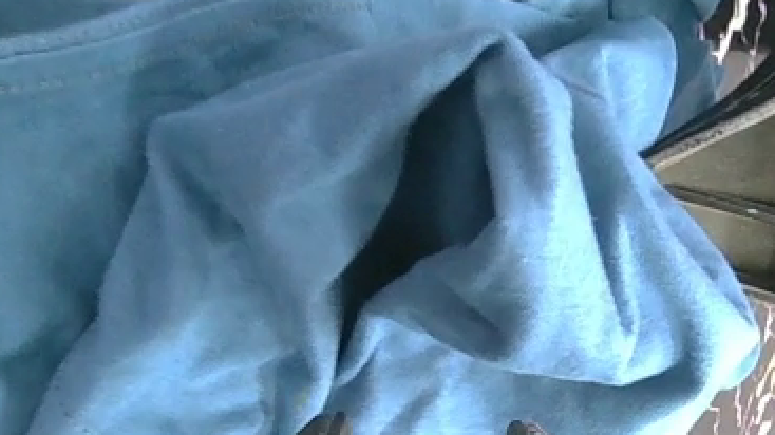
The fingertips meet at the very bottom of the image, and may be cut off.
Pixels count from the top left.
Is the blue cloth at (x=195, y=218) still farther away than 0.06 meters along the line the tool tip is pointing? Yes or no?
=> no
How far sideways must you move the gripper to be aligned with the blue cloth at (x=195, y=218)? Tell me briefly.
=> My estimate is 0.047 meters to the left.
